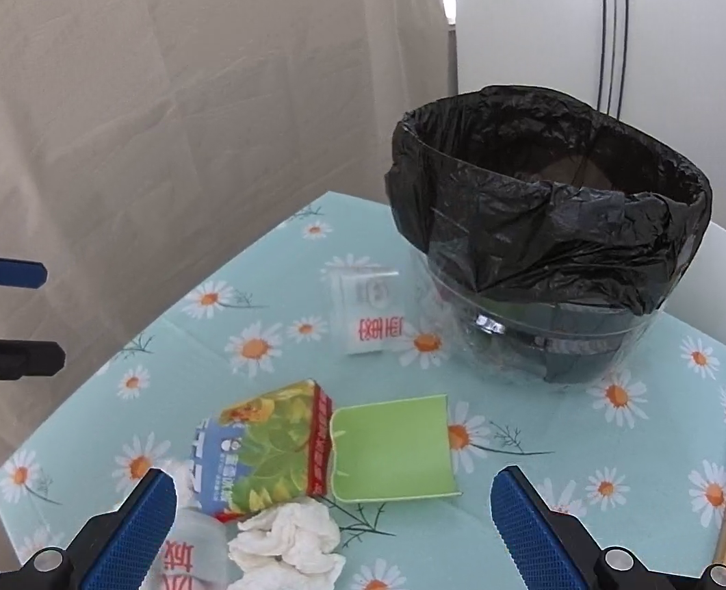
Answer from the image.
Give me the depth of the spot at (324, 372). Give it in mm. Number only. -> 361
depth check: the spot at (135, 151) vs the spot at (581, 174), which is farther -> spot at (135, 151)
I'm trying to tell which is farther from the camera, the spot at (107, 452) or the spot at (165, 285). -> spot at (165, 285)
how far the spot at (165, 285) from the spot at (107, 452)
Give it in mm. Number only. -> 406
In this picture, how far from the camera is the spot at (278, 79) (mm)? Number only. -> 712
